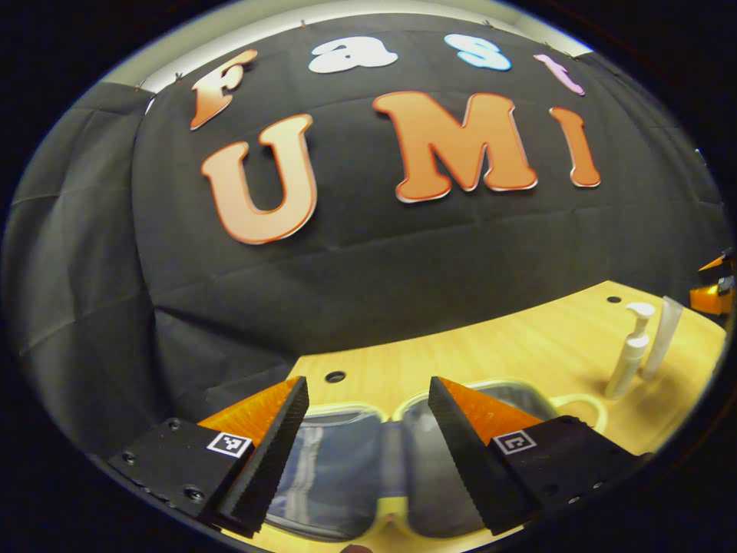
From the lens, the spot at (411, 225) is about 0.556 m away.
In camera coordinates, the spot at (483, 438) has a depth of 0.071 m.
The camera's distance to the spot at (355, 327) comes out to 0.669 m.
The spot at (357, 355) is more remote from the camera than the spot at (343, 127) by 0.220 m.
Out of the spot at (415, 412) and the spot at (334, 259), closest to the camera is the spot at (415, 412).
